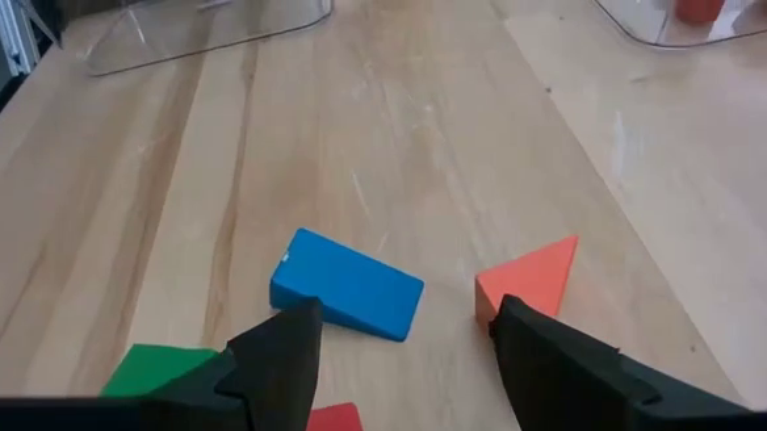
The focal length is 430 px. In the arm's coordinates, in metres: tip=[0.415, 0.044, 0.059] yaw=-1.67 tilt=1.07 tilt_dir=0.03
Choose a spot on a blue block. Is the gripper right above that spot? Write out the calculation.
Blue block: pixel (348, 302)
Spot straight below the gripper: (440, 396)
Offset right in the picture ≈ -0.032 m
Offset up in the picture ≈ 0.035 m
Picture right, in the arm's axes = (cos(yaw), sin(yaw)) = (cos(-1.67), sin(-1.67)) = (-0.099, -0.995)
Picture up, in the arm's axes = (-sin(yaw), cos(yaw)) = (0.995, -0.099)
Move = offset right × picture right + offset up × picture up = -0.032 × (-0.099, -0.995) + 0.035 × (0.995, -0.099) = (0.038, 0.028) m
New position = tip + move = (0.415, 0.044) + (0.038, 0.028) = (0.453, 0.072) m
Length of the move = √(0.038² + 0.028²) = 0.047 m
Lined up (within 0.02 m)? 0.047 ≥ 0.02, so no
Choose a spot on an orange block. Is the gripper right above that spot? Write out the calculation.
Orange block: pixel (528, 279)
Spot straight below the gripper: (440, 396)
Offset right in the picture ≈ 0.036 m
Offset up in the picture ≈ 0.030 m
Picture right, in the arm's axes = (cos(yaw), sin(yaw)) = (cos(-1.67), sin(-1.67)) = (-0.099, -0.995)
Picture up, in the arm's axes = (-sin(yaw), cos(yaw)) = (0.995, -0.099)
Move = offset right × picture right + offset up × picture up = 0.036 × (-0.099, -0.995) + 0.030 × (0.995, -0.099) = (0.026, -0.039) m
New position = tip + move = (0.415, 0.044) + (0.026, -0.039) = (0.441, 0.005) m
Length of the move = √(0.026² + (-0.039)²) = 0.047 m
Lined up (within 0.02 m)? 0.047 ≥ 0.02, so no
